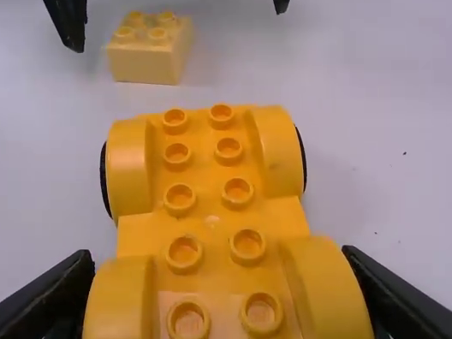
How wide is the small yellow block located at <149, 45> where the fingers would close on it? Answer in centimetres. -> About 4.2 cm.
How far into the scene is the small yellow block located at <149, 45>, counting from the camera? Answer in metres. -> About 0.154 m.
